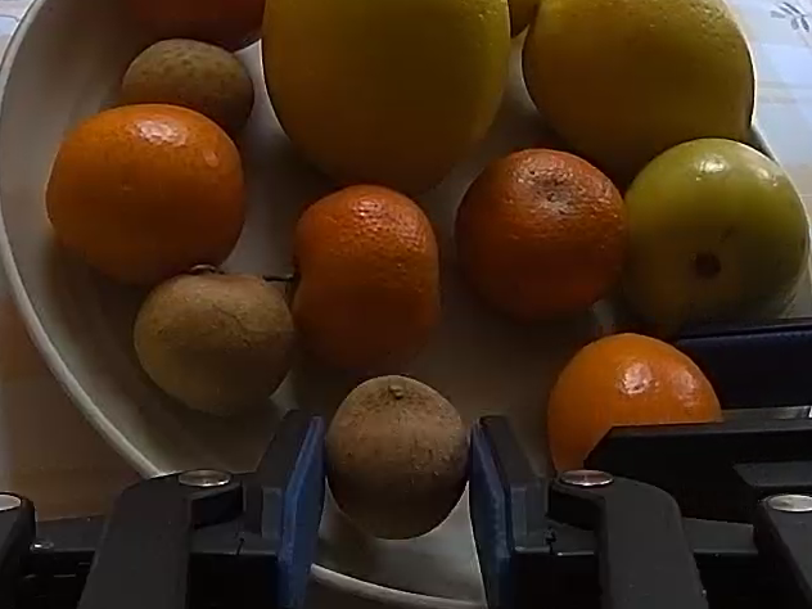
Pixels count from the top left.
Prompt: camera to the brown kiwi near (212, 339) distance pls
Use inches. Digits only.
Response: 6.5

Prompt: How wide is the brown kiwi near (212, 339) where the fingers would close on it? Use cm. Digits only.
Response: 2.9

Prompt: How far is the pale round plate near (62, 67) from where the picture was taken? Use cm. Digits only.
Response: 19.9

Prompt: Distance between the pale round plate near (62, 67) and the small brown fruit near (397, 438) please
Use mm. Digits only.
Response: 112

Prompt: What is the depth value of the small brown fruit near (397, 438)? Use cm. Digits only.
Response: 14.5

